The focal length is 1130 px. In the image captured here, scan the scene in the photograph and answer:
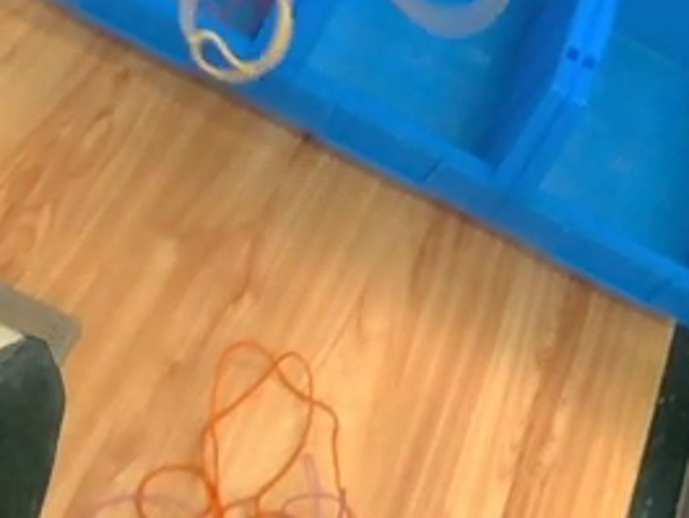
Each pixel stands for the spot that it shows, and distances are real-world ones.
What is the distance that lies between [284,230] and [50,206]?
12.9cm

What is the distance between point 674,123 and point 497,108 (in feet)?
0.464

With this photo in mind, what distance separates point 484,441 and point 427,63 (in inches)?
10.06

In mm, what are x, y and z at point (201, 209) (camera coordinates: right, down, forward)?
(-79, -28, 633)

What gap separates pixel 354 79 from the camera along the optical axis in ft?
2.323

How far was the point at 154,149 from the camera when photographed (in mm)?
643

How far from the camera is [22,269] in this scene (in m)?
0.584

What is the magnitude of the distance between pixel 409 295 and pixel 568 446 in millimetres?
124

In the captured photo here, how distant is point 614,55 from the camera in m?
0.795

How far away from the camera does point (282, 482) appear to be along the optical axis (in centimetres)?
57.5

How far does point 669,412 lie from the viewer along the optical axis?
2.206 ft

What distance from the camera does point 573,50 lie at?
2.049 ft

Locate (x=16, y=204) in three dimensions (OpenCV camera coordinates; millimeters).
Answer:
(-173, -29, 601)

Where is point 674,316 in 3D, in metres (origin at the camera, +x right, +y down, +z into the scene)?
(0.202, 0.035, 0.679)

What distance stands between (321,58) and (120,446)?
280mm

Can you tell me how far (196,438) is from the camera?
572 mm

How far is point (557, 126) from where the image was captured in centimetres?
61.4

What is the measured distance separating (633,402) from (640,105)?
22.7cm
